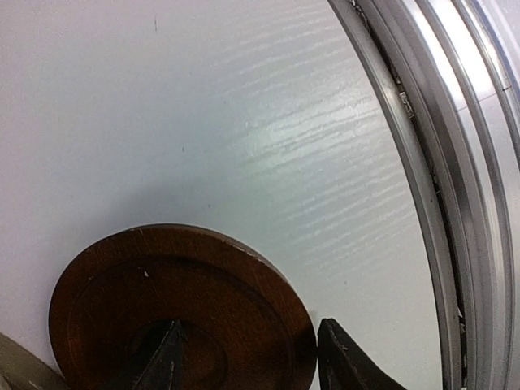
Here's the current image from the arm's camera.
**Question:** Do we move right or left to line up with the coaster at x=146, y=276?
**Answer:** left

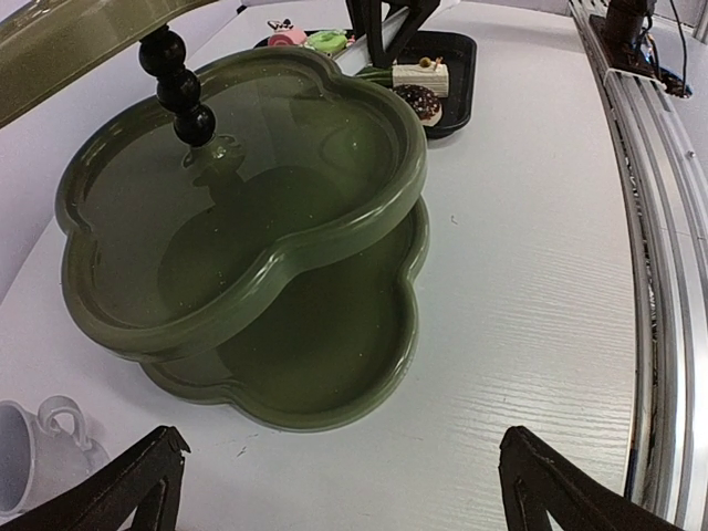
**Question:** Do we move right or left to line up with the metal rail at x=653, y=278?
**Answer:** right

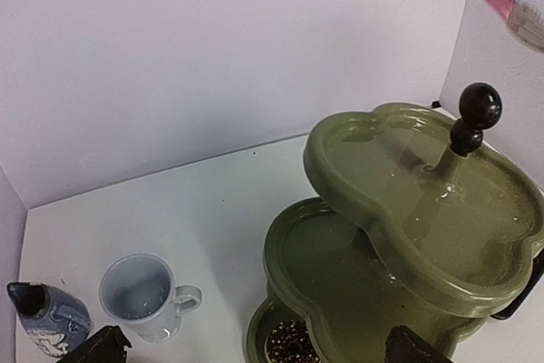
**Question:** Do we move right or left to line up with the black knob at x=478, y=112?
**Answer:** right

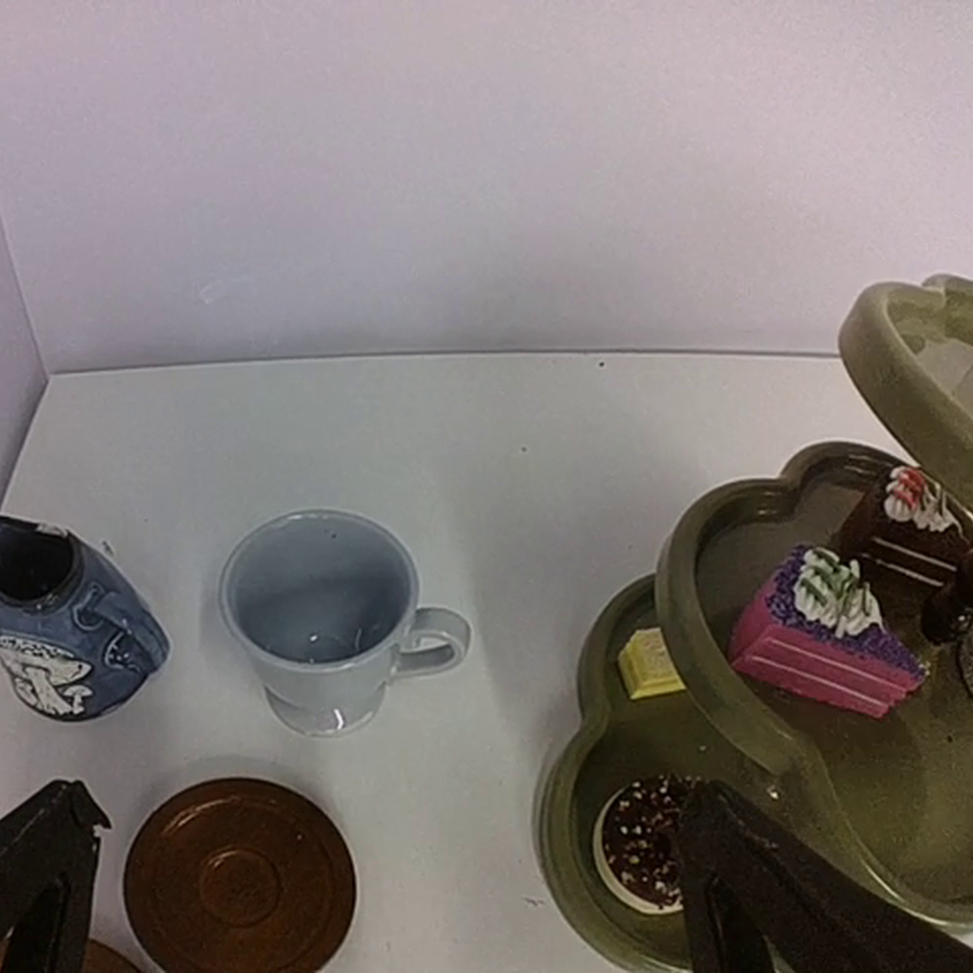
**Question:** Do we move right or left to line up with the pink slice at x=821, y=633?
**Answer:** right

